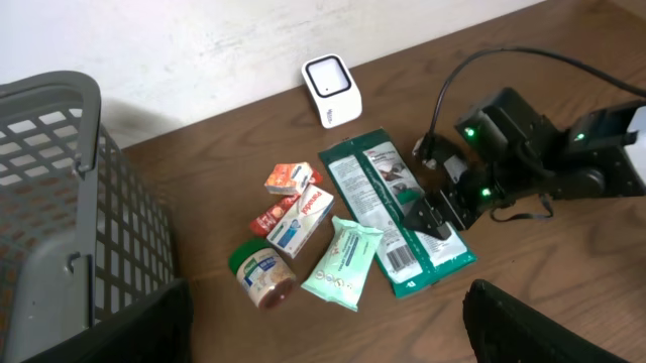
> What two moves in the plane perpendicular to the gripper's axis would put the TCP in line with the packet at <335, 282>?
Right by 1.4 centimetres, down by 26.8 centimetres.
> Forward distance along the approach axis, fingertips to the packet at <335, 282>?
29.1 centimetres.
